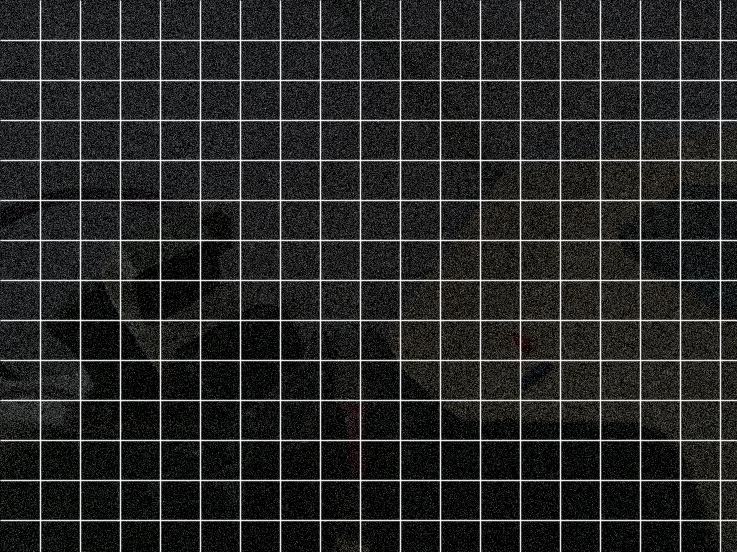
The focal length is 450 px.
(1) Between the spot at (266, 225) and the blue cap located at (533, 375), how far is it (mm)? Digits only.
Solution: 525
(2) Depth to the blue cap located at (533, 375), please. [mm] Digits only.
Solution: 508
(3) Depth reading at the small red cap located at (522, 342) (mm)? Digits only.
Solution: 553
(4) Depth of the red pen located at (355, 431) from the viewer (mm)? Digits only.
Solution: 161
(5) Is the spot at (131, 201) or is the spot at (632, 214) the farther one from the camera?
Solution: spot at (632, 214)
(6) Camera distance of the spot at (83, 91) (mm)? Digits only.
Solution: 693
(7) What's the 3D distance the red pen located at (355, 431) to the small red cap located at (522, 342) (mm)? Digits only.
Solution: 437
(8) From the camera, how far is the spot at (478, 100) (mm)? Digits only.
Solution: 864
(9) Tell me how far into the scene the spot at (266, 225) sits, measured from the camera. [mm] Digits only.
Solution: 817
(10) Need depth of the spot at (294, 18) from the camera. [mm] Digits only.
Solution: 809
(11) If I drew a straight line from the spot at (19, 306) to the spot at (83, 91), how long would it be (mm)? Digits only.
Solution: 347
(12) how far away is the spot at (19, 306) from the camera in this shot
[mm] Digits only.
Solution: 685
